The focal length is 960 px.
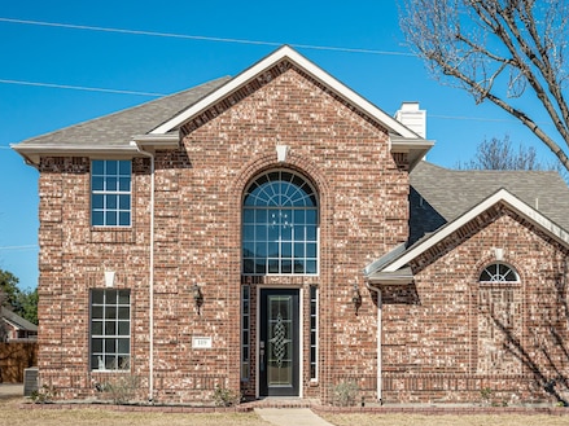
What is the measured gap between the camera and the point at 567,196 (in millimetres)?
26834

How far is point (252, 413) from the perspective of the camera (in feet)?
66.0

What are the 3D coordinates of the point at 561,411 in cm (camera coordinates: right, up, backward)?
(587, -420, -2009)

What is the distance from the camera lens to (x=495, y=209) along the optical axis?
2162 centimetres

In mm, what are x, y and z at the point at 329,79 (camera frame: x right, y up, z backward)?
(1041, 3064, -22010)

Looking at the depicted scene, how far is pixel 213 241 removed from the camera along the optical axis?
71.7ft

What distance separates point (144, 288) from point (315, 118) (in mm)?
5517

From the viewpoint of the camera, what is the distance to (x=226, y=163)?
22.0 m

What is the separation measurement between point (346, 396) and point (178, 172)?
6293mm

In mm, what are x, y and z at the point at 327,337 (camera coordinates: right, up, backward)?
(968, -2813, -21709)

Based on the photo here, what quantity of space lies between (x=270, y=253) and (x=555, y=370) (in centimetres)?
707

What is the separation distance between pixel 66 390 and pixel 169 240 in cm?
407

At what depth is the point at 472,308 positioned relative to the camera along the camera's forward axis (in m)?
21.4

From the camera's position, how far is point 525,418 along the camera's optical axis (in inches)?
758

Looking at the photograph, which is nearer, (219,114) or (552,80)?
(552,80)

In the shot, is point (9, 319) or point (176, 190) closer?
point (176, 190)

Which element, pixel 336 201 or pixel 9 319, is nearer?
pixel 336 201

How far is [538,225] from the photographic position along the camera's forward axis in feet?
70.9

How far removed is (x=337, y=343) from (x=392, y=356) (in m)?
1.26

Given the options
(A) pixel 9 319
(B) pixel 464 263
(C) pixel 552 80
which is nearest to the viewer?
(C) pixel 552 80

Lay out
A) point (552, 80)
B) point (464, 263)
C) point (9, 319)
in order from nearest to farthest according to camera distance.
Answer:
point (552, 80), point (464, 263), point (9, 319)

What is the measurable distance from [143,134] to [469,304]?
27.6ft

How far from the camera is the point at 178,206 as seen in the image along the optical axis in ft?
71.9
